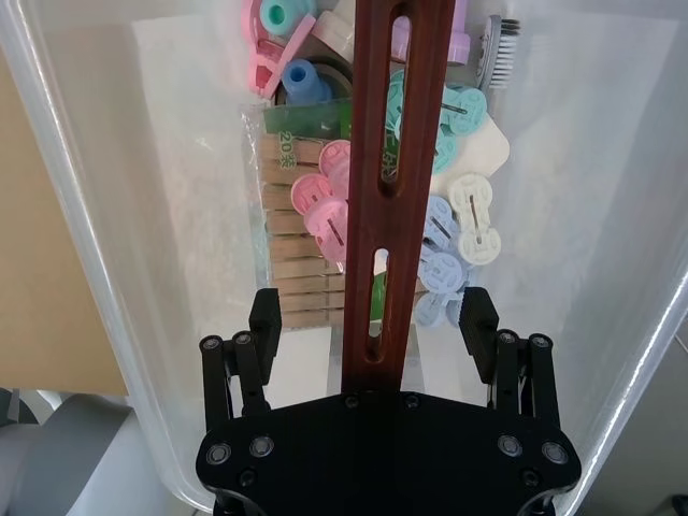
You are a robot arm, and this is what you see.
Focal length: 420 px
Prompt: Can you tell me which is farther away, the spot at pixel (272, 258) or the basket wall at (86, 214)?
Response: The spot at pixel (272, 258), by depth.

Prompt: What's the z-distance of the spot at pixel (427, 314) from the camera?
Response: Maybe 27.0 cm.

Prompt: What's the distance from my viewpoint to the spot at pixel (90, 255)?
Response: 14.8 cm, roughly.

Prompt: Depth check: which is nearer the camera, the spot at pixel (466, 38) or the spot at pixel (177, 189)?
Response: The spot at pixel (466, 38), I think.

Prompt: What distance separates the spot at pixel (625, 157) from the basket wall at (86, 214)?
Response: Around 28.5 cm, point to point.

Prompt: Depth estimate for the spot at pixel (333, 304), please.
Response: I'd estimate 27.3 cm.

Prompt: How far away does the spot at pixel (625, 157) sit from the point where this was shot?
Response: It's about 25.3 cm away.

